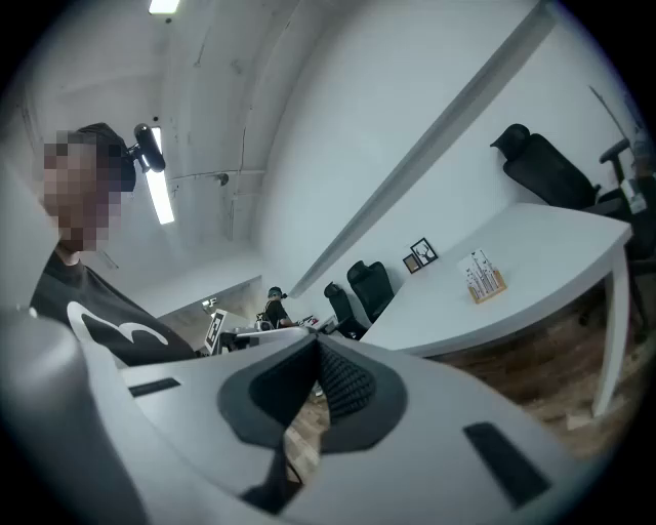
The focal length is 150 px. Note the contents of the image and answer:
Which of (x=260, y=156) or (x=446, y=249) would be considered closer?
(x=446, y=249)

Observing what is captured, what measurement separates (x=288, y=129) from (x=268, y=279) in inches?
98.67

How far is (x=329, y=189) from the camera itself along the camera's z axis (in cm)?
139.8

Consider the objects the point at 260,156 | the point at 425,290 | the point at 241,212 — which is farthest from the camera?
the point at 241,212

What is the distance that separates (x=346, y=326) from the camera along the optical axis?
1.672 metres

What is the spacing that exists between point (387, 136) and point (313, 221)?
1099mm

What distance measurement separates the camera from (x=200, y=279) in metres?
2.347

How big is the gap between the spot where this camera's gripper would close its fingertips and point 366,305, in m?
1.533

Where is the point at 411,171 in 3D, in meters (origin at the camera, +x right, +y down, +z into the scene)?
(0.641, -0.686, 0.980)

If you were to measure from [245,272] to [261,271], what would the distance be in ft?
1.049

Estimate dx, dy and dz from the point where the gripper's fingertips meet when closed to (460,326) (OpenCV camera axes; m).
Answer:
(0.348, 0.108, 0.196)

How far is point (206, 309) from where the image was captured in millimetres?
4373

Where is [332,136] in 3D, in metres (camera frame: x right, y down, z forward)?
(0.058, -1.133, 1.166)

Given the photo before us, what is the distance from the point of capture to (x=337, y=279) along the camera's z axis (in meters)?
1.916

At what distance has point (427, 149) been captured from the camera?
0.833 meters

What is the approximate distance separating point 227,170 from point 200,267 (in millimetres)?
1815

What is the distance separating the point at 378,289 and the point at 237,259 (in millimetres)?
2681

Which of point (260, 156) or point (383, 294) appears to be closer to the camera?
point (383, 294)

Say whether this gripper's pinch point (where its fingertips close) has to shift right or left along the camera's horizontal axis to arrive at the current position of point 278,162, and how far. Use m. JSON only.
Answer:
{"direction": "left", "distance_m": 0.617}

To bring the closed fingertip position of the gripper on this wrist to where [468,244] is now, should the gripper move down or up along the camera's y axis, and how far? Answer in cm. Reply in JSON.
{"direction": "up", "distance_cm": 17.6}

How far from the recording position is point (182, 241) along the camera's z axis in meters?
2.169

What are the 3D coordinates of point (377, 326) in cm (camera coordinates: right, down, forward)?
(25.0, 30.9, 70.0)

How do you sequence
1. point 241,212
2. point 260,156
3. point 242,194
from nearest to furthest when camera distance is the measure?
point 260,156
point 242,194
point 241,212

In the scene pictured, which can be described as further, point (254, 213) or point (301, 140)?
point (254, 213)

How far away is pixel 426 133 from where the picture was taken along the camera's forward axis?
2.386ft

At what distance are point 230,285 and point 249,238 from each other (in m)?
1.124

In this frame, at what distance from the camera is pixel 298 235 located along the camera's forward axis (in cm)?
195.7
